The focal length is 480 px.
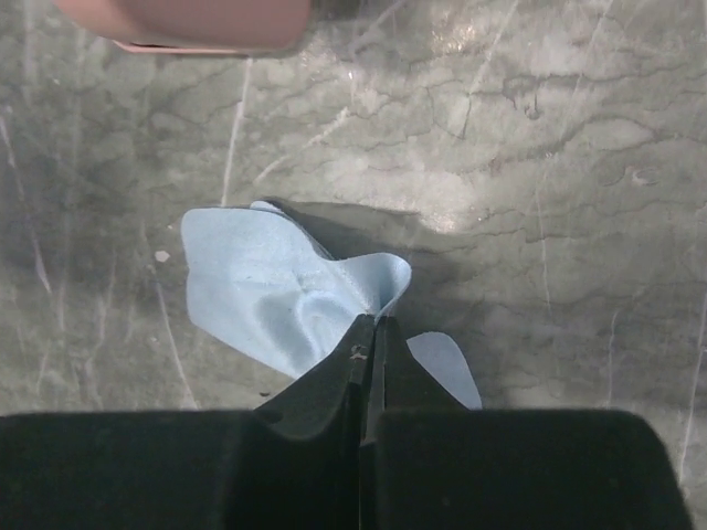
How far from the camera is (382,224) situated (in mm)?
159

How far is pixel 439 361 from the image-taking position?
0.16 meters

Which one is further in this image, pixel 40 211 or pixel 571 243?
pixel 40 211

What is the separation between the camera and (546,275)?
0.14 metres

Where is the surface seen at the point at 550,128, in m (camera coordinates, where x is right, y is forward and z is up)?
(0.054, 0.126, 0.037)

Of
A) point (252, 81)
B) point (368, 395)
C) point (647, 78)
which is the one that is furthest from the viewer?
point (252, 81)

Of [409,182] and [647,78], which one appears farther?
[409,182]

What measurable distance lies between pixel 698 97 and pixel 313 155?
0.11 meters

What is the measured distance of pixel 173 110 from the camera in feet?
0.60

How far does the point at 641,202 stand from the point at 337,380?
9.4 centimetres

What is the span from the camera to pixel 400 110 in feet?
0.47

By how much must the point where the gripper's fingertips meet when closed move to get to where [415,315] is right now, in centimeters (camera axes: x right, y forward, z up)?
(1.5, 1.5, 0.1)

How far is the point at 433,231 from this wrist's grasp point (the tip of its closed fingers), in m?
0.03

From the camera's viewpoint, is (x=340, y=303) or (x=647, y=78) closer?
(x=647, y=78)

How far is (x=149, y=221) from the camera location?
0.21m

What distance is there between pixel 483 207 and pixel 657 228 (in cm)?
4.8

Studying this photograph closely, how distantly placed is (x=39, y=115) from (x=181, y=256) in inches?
3.51

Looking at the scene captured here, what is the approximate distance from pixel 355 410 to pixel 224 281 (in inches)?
5.12

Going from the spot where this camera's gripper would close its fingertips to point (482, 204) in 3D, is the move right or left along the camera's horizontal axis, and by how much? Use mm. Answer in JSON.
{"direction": "right", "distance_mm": 32}

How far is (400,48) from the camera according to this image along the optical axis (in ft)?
0.45

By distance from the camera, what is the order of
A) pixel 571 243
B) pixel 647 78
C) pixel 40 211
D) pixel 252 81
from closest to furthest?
pixel 647 78 → pixel 571 243 → pixel 252 81 → pixel 40 211

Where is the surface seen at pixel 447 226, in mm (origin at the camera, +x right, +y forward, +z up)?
(30, 149, 12)

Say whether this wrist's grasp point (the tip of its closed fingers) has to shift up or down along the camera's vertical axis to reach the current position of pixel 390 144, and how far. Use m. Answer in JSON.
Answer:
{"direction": "up", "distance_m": 0.056}

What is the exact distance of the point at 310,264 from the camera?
0.17 meters

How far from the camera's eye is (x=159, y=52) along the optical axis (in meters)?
0.18

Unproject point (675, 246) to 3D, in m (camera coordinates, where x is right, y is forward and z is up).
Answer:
(0.087, 0.121, 0.005)
